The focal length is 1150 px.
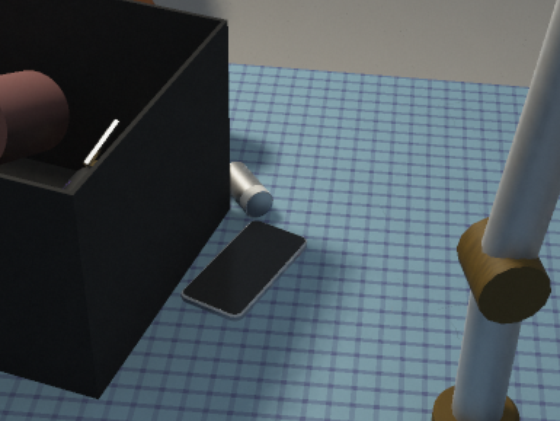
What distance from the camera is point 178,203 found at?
1082 millimetres

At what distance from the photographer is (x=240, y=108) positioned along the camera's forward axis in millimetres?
1389

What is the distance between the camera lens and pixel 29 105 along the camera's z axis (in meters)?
1.094

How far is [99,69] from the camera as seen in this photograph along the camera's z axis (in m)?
1.183

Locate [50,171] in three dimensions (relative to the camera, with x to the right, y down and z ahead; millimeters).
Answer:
(-249, -42, 1273)

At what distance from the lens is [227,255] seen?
3.786 ft

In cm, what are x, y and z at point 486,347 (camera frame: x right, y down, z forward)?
(16.0, 10.6, 88.0)

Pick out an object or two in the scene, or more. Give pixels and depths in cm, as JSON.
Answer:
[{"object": "phone", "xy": [245, 270], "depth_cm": 113.6}, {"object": "battery", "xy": [249, 191], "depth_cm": 120.2}]

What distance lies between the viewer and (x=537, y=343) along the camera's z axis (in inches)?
42.13

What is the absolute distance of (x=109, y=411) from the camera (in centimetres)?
99.5

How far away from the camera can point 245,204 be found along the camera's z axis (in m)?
1.201
